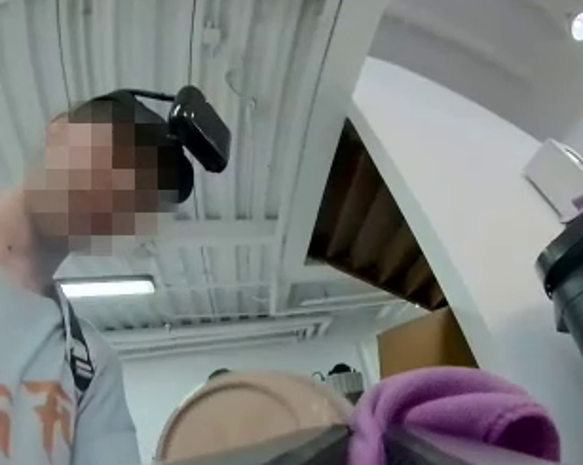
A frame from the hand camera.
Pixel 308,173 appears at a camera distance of 1.90 metres.
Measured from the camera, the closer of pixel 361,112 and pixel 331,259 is pixel 361,112.
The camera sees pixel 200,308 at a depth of 3.28 metres.
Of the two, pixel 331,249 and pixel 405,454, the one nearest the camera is pixel 405,454.
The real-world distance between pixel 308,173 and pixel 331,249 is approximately 0.87 metres.
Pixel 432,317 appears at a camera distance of 0.71 metres.
